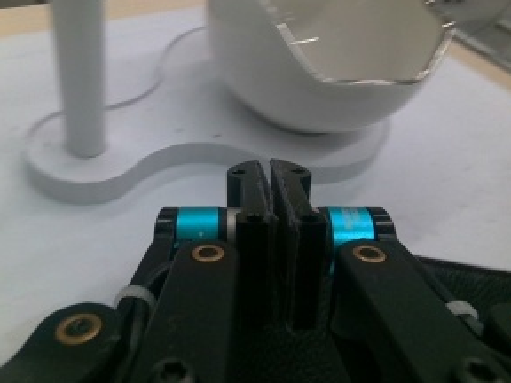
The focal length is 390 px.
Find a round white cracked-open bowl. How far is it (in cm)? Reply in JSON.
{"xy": [329, 45], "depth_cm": 26.0}
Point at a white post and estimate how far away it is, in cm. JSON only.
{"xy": [82, 133], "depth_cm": 18.3}
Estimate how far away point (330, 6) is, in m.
0.252
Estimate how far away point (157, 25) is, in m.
0.317
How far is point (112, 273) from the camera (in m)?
0.168
